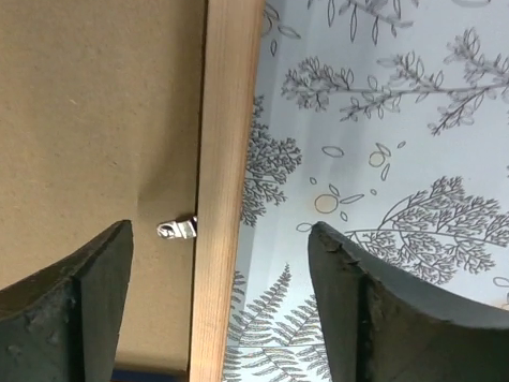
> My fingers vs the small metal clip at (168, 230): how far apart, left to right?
Something like 2.0 centimeters left.
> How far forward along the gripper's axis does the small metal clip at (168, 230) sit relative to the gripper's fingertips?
The small metal clip at (168, 230): 1.0 centimeters.
